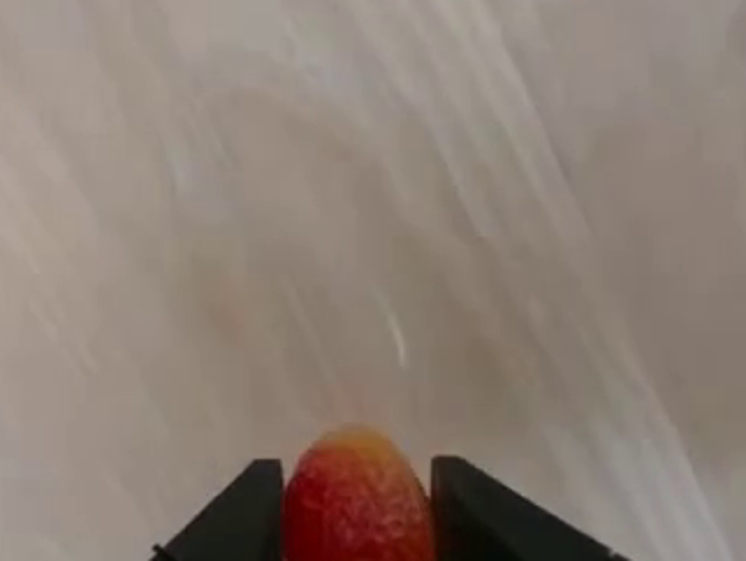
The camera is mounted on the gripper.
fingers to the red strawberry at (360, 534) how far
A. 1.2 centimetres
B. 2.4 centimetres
A
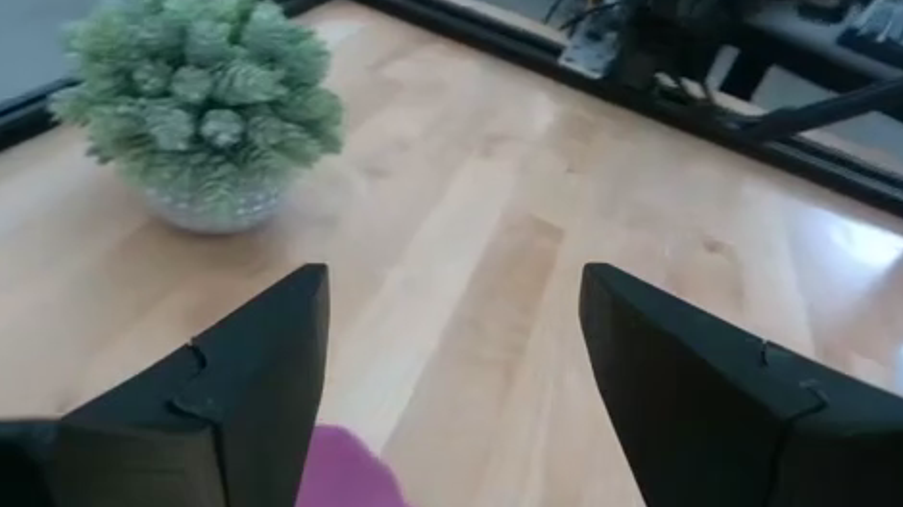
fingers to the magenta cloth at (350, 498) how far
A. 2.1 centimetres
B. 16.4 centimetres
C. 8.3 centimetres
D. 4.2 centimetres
B
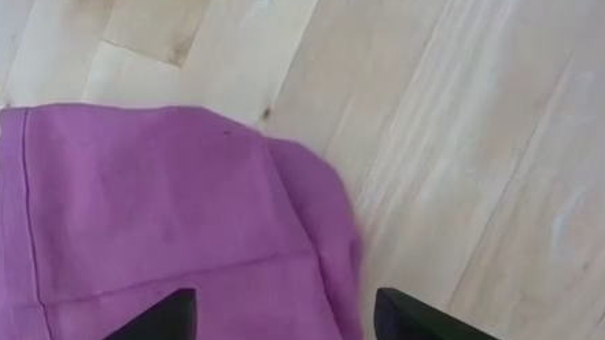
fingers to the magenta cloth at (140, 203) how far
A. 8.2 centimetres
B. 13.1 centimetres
A
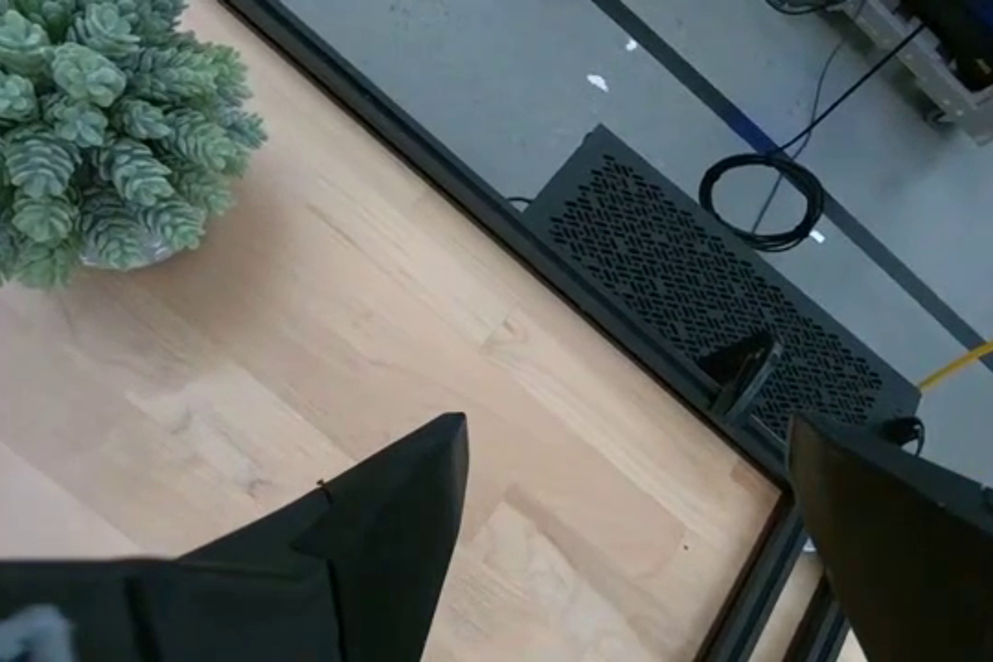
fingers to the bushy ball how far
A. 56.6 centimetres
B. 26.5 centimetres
B
